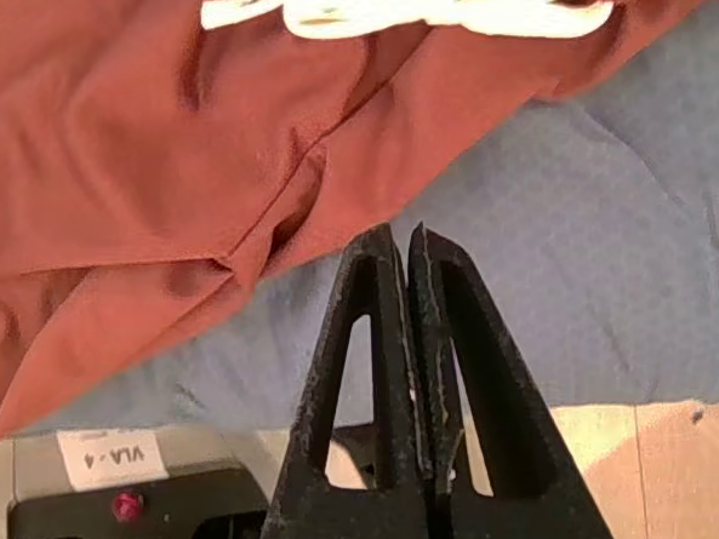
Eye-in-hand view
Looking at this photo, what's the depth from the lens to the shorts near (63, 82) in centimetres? Around 32.7 centimetres.
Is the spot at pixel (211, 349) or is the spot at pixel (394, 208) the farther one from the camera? The spot at pixel (211, 349) is farther.
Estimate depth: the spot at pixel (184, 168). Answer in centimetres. Depth: 31.4 centimetres.
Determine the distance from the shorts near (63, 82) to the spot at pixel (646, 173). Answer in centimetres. Estimated: 24.4 centimetres.
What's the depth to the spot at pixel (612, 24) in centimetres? Close to 29.3 centimetres.
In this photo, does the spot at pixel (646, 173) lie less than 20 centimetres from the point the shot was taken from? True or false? false
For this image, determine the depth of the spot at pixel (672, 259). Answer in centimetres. Close to 32.5 centimetres.
